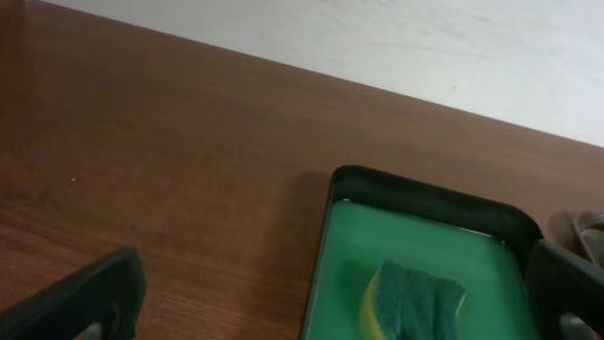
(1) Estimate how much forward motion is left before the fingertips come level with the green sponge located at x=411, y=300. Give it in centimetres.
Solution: 11.1 cm
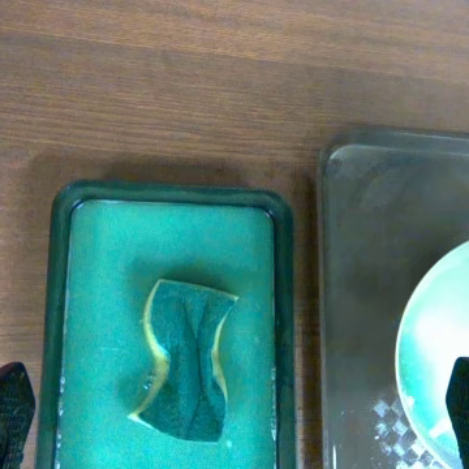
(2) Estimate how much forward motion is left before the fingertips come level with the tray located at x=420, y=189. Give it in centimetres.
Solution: 33.6 cm
